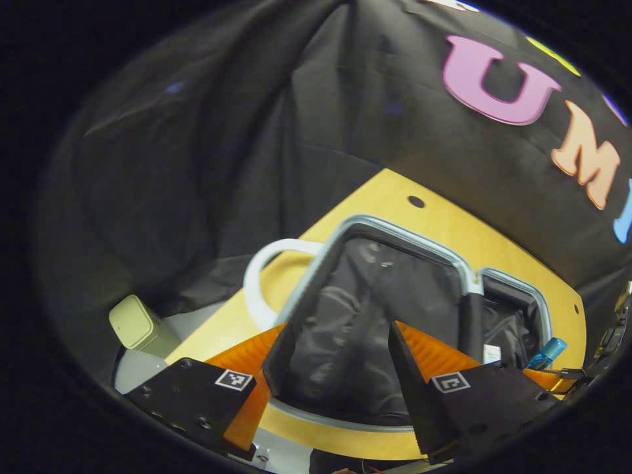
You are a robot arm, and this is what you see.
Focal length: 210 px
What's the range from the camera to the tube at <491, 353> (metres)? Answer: 0.195 m
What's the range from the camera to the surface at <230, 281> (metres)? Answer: 0.876 m
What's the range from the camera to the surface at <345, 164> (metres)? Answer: 0.645 m
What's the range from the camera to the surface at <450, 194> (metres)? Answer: 0.518 m
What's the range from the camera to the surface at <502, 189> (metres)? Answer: 0.397 m
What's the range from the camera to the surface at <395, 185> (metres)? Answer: 0.535 m
